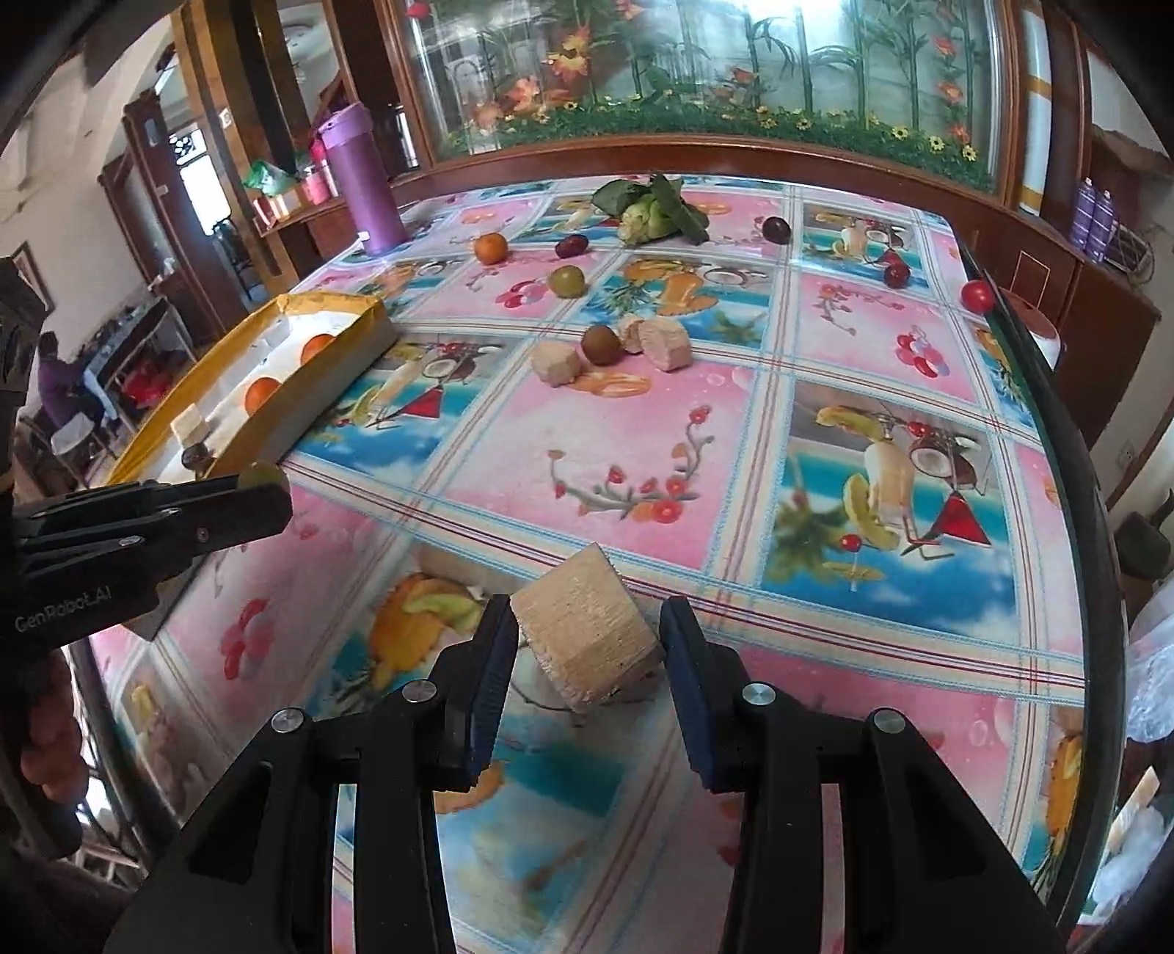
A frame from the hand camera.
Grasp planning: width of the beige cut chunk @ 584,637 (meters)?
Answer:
0.03 meters
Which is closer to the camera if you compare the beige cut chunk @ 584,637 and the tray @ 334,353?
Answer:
the beige cut chunk
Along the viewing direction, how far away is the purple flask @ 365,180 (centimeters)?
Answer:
42 centimeters
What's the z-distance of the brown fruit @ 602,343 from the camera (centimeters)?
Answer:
23 centimeters
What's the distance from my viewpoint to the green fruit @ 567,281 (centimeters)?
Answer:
29 centimeters
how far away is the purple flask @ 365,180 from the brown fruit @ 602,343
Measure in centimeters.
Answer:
47 centimeters
